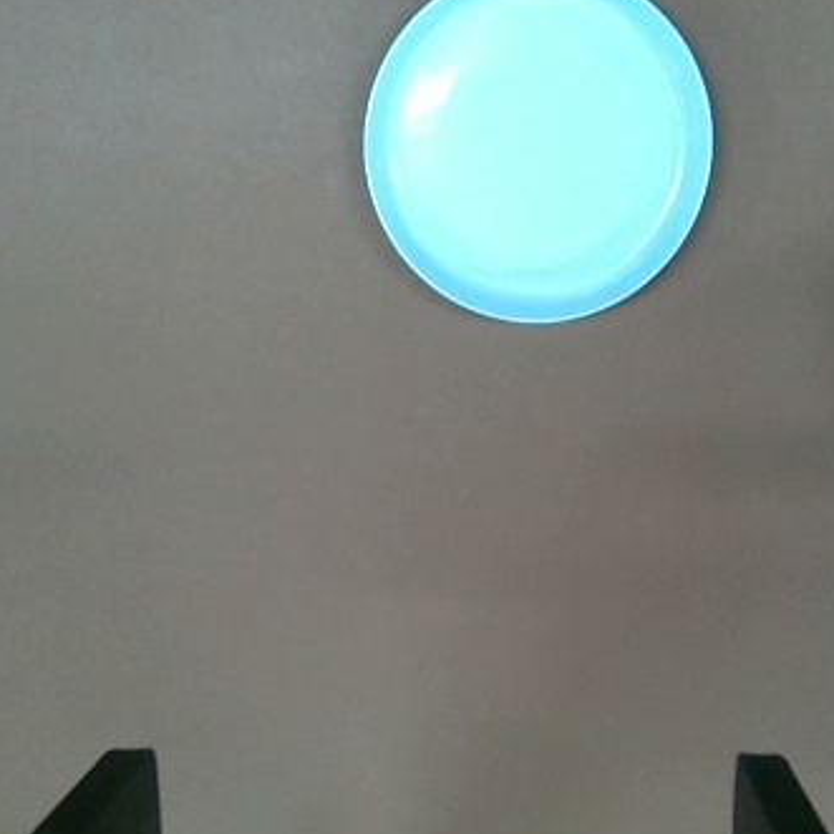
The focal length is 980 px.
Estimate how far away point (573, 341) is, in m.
0.567
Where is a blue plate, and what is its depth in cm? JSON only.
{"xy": [540, 112], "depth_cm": 52.7}
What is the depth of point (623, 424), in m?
0.579
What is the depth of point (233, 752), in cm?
65.9
